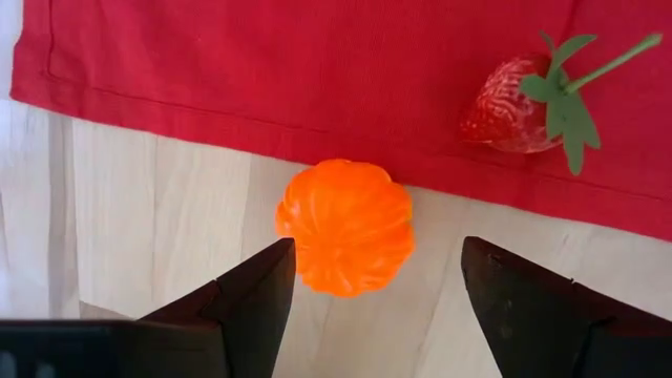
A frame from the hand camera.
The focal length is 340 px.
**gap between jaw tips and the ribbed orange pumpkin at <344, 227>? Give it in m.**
0.011 m

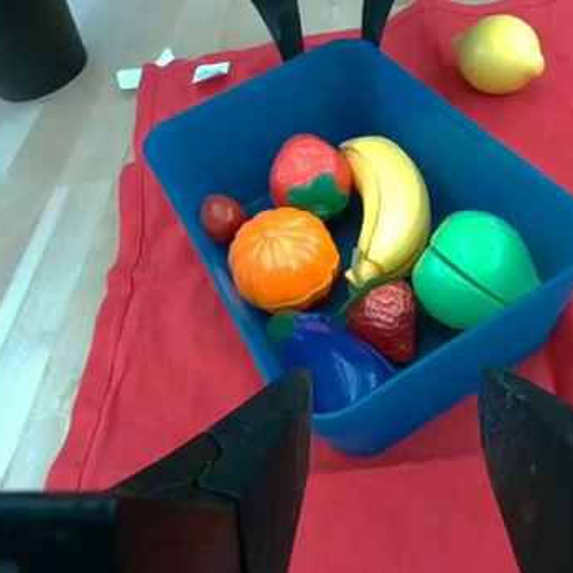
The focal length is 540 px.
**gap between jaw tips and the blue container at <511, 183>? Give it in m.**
0.138 m

